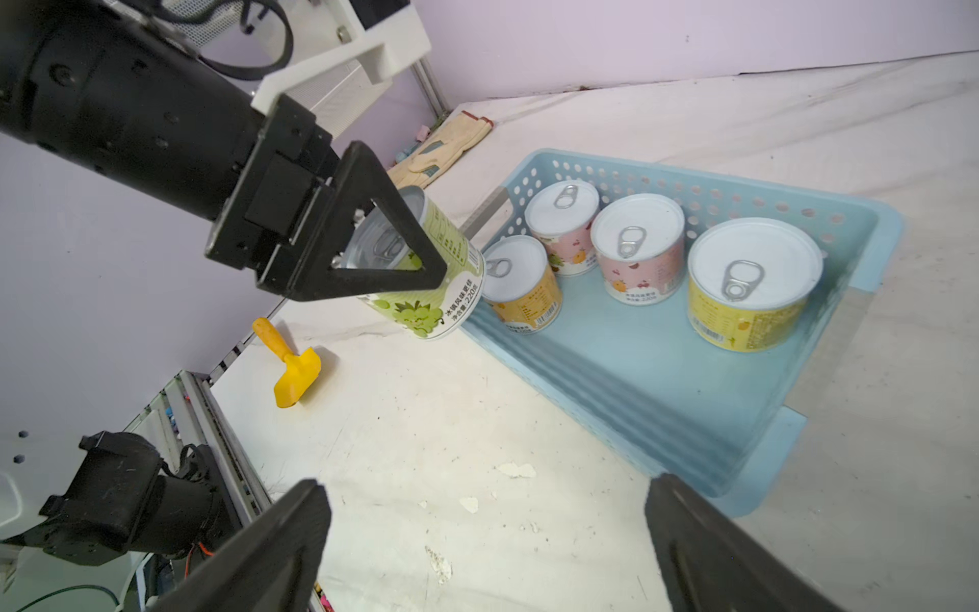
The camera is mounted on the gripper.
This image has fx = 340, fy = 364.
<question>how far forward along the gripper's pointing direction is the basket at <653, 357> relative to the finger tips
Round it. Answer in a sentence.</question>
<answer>Measured along the approach axis, the fingertips are short of the basket at <653, 357> by 18 centimetres.</answer>
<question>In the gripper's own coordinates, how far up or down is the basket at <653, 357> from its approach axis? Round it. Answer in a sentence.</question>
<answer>The TCP, moving up or down in gripper coordinates to center on the basket at <653, 357>, needs to go 9 centimetres down.</answer>
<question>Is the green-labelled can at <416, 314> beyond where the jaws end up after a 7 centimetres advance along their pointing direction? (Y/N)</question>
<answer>Y</answer>
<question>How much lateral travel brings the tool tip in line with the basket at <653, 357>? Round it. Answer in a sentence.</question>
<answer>The left-right offset of the basket at <653, 357> with respect to the end effector is 14 centimetres right.</answer>
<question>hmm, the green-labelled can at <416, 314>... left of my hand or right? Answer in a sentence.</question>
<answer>Relative to my fingers, the green-labelled can at <416, 314> is on my left.</answer>
